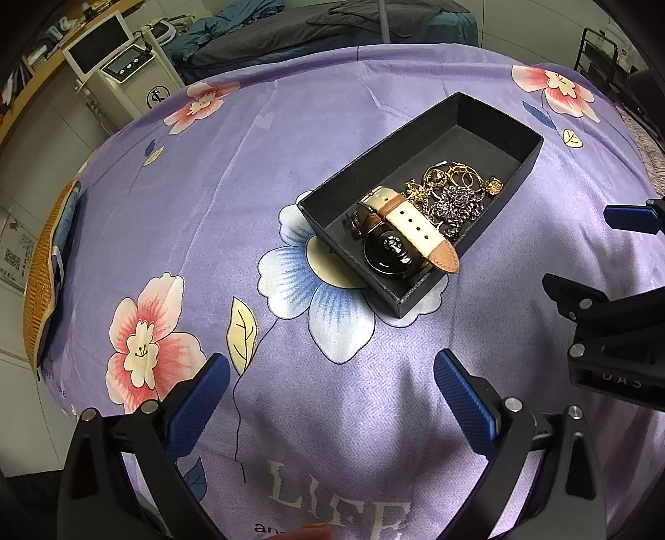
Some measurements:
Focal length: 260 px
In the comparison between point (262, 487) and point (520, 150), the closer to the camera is point (262, 487).
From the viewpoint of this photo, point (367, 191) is 20.0 cm away.
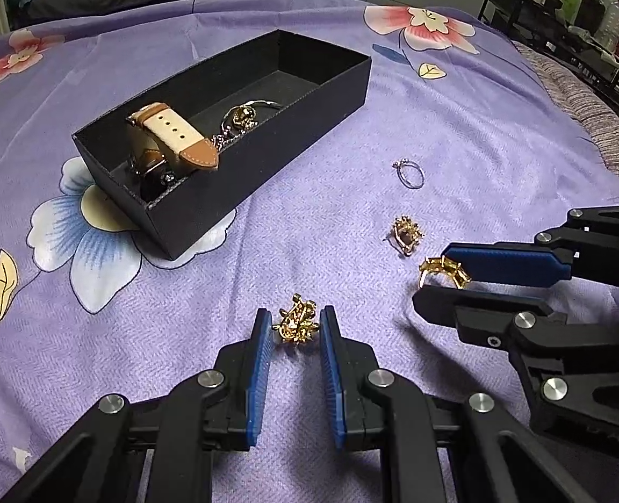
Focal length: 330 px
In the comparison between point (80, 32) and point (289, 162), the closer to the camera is point (289, 162).
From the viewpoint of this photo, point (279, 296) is 14.9 cm away.
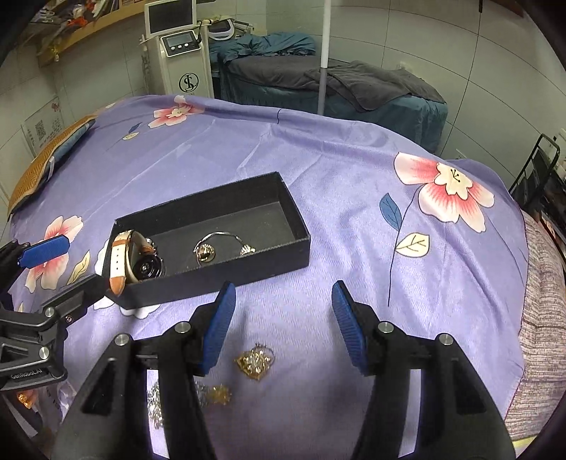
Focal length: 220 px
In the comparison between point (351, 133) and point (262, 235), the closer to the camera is point (262, 235).
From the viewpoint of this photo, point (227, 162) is 31.3 cm away.
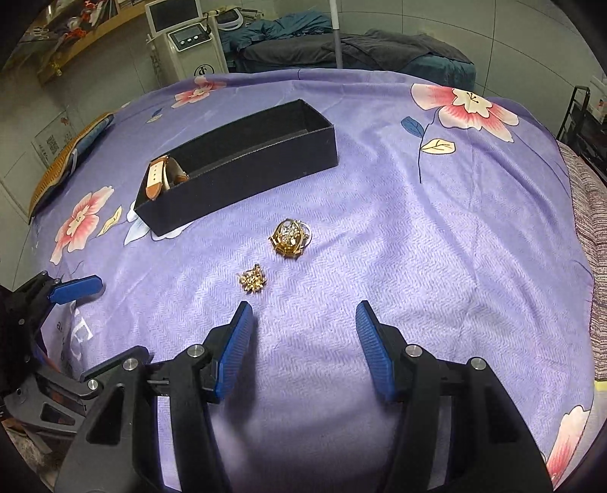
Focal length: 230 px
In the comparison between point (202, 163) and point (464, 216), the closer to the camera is point (464, 216).
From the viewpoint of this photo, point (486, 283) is 10.5 cm away.
